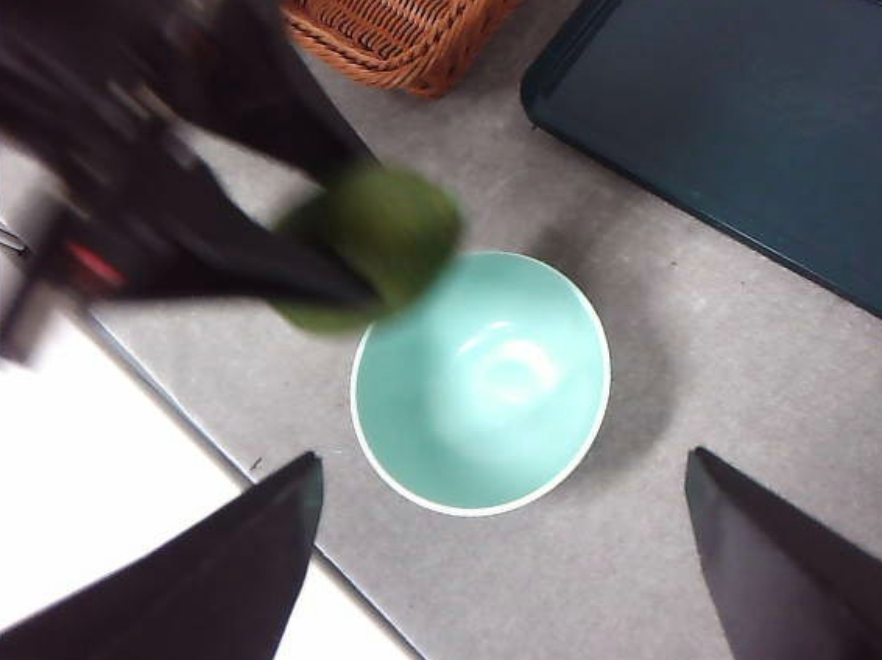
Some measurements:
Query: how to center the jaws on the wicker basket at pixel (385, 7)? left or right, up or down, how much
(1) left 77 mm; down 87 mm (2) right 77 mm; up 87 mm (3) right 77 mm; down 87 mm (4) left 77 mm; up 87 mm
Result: 4
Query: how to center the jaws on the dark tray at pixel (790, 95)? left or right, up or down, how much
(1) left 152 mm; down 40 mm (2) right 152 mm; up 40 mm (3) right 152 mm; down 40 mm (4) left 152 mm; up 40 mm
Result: 2
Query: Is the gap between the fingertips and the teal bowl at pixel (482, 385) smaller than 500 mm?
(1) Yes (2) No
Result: 1
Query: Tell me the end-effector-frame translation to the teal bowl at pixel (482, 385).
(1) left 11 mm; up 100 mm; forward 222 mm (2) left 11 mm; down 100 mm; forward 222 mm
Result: 2
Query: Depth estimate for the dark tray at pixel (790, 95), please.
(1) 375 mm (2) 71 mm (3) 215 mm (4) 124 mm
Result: 1
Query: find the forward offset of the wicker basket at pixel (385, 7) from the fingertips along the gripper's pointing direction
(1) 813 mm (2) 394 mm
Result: 2
